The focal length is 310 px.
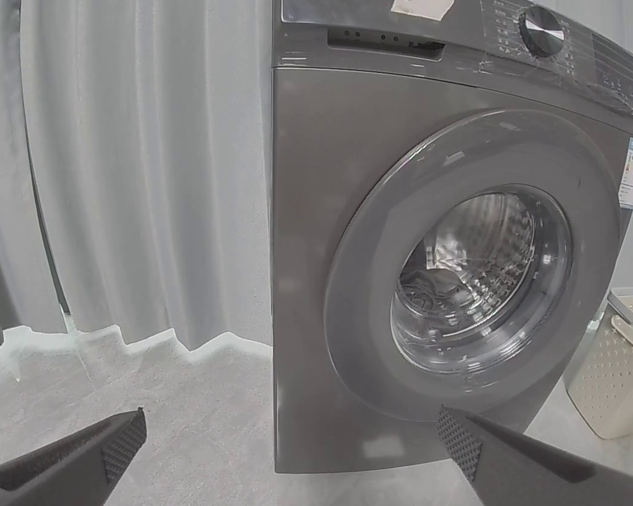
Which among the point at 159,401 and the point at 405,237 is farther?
the point at 159,401

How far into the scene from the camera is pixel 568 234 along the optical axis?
1.341ft

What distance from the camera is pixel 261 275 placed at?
887mm

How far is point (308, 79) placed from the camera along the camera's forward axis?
0.938 ft

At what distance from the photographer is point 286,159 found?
0.318 metres

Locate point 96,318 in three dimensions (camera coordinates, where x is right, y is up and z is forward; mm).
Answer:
(-727, -221, 883)

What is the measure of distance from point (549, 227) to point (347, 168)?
0.332 metres

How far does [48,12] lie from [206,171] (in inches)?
25.15

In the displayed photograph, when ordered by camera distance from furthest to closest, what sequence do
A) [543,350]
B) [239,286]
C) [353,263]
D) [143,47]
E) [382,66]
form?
[239,286]
[143,47]
[543,350]
[353,263]
[382,66]

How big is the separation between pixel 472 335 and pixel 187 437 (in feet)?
2.157

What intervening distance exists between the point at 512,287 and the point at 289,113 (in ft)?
1.637

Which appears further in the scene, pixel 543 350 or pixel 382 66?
pixel 543 350

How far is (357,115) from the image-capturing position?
1.005 ft

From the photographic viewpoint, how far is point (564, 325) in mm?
485

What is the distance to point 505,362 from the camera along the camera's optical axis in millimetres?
500

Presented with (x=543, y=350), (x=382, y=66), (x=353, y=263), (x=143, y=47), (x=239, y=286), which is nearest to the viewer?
(x=382, y=66)

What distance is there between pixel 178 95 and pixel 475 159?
68.5cm

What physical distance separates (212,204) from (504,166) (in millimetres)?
686

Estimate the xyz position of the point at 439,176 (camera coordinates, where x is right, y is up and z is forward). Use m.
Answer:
(0.144, 0.089, 0.352)

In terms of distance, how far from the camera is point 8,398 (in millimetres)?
588

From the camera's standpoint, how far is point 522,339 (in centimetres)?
48.6

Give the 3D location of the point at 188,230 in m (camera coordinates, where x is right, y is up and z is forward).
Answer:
(-0.352, 0.063, 0.820)

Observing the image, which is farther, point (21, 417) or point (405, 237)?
point (21, 417)
